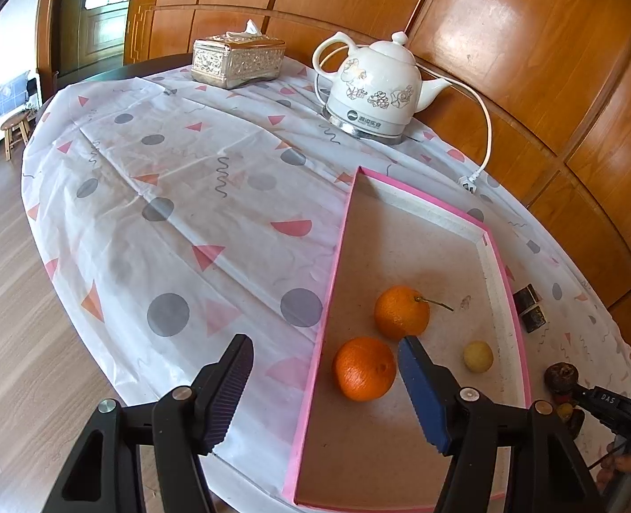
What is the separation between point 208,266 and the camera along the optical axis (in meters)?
0.20

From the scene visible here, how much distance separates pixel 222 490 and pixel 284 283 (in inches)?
6.23

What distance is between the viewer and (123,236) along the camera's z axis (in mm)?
188

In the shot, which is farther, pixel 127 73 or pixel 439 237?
pixel 127 73

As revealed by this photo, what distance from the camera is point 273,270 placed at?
21.1cm

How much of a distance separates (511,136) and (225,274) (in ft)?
1.81

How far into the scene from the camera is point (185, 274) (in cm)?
18.5

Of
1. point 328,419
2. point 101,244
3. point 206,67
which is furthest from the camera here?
point 206,67

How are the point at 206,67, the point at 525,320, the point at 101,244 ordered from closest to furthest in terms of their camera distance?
the point at 101,244 → the point at 525,320 → the point at 206,67

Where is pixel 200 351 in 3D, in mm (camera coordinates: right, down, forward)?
(-74, 60, 156)

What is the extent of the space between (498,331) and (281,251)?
0.758ft

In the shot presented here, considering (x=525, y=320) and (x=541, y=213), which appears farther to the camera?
(x=541, y=213)

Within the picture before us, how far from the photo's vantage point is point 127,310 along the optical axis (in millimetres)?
160

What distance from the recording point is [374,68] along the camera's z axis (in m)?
0.35

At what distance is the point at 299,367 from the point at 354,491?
9.2cm

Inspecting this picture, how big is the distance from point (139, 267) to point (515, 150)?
0.62 m

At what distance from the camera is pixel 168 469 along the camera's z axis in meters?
0.04

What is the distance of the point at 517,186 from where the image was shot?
43.9cm

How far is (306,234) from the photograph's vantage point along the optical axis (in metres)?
0.25

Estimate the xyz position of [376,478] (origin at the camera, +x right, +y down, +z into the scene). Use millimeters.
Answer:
(37, 140, 127)

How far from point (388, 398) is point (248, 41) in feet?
1.98

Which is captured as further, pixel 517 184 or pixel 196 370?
pixel 517 184

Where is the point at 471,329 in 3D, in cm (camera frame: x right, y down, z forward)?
(15.1, 6.9, 22.6)
